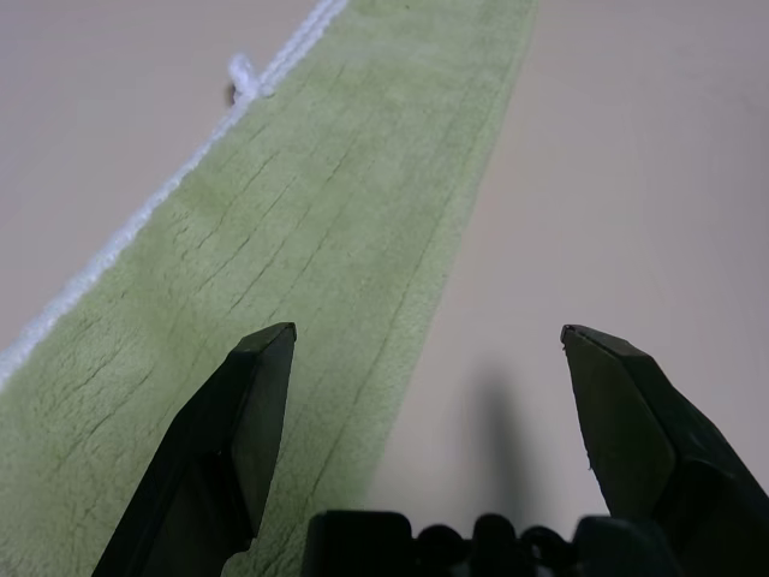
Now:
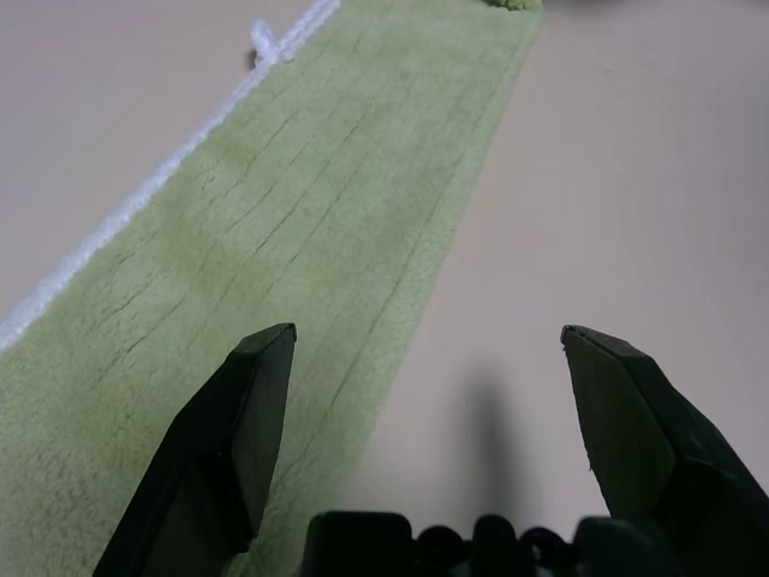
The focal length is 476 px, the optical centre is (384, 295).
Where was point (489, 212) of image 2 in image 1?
[487, 244]
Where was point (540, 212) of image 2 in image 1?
[541, 241]
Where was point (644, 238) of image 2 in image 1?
[654, 266]
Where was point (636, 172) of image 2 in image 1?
[642, 193]
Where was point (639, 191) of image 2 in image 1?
[647, 214]
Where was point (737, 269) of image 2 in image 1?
[756, 297]
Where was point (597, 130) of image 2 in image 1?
[599, 149]
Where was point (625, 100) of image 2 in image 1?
[628, 115]
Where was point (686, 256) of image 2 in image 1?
[700, 284]
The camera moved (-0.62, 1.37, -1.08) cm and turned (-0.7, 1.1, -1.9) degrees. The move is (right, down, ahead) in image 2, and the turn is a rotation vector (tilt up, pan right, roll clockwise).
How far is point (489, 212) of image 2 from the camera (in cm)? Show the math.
Same point in image 1: (487, 244)
Lens distortion: small
Corrected for the turn = (487, 244) rotated by (0.7, -1.1, 1.9) degrees = (479, 242)
Disparity in y = 242 - 212 = 30 px
Pixels from centre = 242 - 295 = -53 px
Depth = (focal length * move down - pixels from centre * move ahead) / disparity = (476 * 1.37 - (-53) * (-1.08)) / 30 = (652.12 - 57.24) / 30 = 594.88 / 30 = 19.8 cm
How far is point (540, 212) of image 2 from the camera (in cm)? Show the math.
Same point in image 1: (541, 241)
Lens distortion: small
Corrected for the turn = (541, 241) rotated by (0.7, -1.1, 1.9) degrees = (533, 241)
Disparity in y = 241 - 212 = 29 px
Pixels from centre = 241 - 295 = -54 px
Depth = (focal length * move down - pixels from centre * move ahead) / disparity = (476 * 1.37 - (-54) * (-1.08)) / 29 = (652.12 - 58.32) / 29 = 593.8 / 29 = 20.5 cm
